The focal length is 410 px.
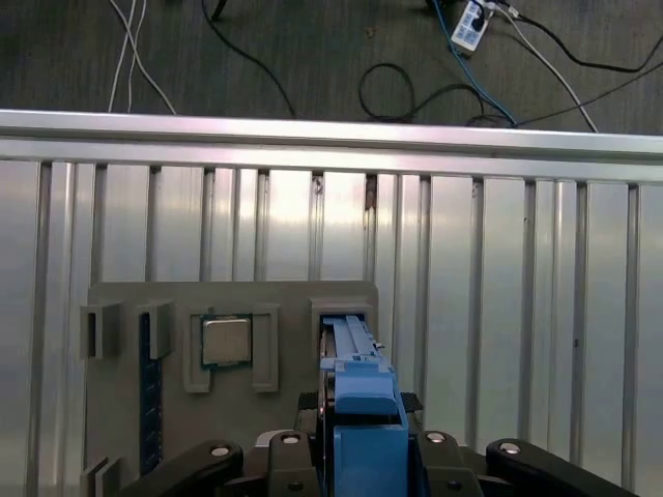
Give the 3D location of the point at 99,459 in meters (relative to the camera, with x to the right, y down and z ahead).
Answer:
(-0.161, 0.145, 0.287)

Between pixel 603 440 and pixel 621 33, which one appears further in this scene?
pixel 621 33

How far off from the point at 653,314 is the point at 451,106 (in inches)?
38.39

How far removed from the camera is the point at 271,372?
0.930 ft

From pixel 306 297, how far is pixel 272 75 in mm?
1017

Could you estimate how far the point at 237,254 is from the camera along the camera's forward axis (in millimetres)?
303

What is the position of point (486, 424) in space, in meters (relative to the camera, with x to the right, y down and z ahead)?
(0.117, 0.127, 0.304)

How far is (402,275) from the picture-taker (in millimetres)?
305

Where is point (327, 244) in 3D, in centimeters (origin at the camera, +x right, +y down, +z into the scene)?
(-0.1, -0.6, 30.4)

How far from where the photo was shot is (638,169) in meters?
0.308

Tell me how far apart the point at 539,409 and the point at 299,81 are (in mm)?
1062

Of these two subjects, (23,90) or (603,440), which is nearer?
(603,440)

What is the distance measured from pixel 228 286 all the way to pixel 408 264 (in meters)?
0.132

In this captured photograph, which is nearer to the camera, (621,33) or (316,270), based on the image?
(316,270)

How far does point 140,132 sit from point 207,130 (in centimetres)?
5.0

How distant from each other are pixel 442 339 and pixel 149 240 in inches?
9.01

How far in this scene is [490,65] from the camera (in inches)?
45.84

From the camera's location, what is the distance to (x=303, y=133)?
0.997 feet

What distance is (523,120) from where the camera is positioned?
1167 mm

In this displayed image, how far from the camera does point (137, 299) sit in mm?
290

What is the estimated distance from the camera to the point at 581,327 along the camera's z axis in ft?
1.019
